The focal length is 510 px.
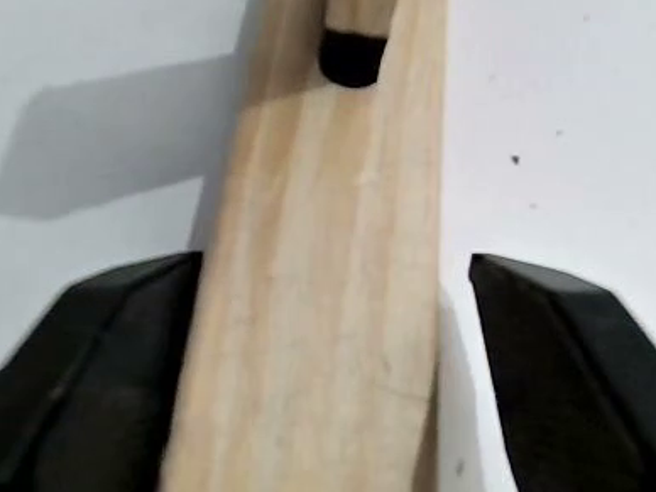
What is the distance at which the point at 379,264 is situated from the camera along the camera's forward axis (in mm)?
89

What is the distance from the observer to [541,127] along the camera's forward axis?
12.7 cm

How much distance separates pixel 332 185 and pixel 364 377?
0.03m

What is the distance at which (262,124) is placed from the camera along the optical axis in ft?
0.32

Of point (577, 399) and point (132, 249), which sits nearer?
point (577, 399)

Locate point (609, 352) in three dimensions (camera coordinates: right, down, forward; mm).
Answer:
(34, 13, 62)

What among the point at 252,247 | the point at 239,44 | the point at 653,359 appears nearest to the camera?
the point at 653,359

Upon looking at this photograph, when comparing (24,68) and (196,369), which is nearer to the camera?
(196,369)

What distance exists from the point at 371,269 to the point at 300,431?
2.9 centimetres

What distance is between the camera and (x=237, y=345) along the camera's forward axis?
80mm

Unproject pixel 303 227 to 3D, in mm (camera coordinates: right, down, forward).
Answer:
(-4, -3, 90)

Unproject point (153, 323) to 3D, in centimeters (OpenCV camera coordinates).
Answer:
(-2.6, 1.2, 7.6)

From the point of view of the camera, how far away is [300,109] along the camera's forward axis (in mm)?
98

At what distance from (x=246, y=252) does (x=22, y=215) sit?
46 millimetres

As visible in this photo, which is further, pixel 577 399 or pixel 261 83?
pixel 261 83

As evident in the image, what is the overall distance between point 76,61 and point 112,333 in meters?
0.07

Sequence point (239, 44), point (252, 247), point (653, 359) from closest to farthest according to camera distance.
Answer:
point (653, 359), point (252, 247), point (239, 44)

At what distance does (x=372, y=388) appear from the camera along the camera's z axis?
0.08 metres

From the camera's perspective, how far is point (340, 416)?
3.07 inches

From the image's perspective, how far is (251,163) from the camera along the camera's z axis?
9.4cm

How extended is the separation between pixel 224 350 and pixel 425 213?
4.3cm

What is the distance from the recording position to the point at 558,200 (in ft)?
0.39

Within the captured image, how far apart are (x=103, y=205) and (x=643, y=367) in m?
0.09
